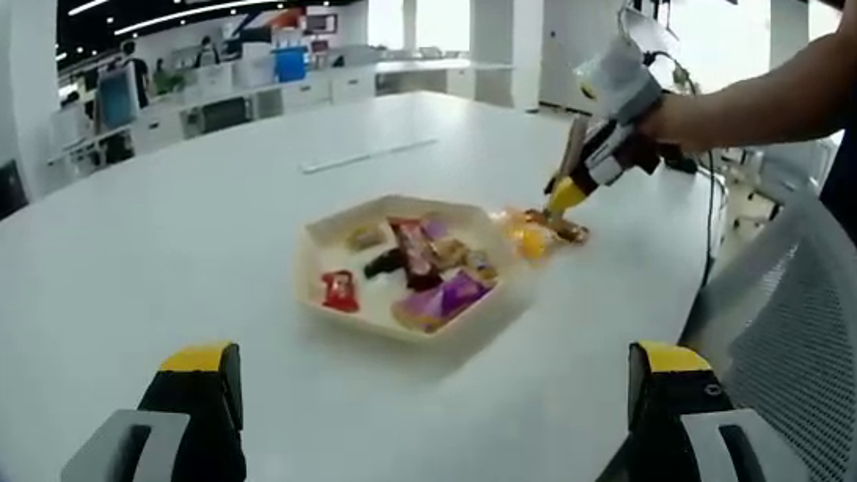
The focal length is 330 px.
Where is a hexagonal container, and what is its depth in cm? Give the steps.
Pixel: (322, 251)
Endpoints: (298, 253), (514, 284)
Apparent size = √((514 − 298)² + (284 − 253)²) = 218 px
Actual size ≈ 20.8 cm
Distance from the camera = focal length × actual size ÷ apparent size = 330 × 20.8 ÷ 218 = 31.5 cm
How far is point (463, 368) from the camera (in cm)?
22.1
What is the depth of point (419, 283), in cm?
28.1
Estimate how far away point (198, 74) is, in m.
1.737
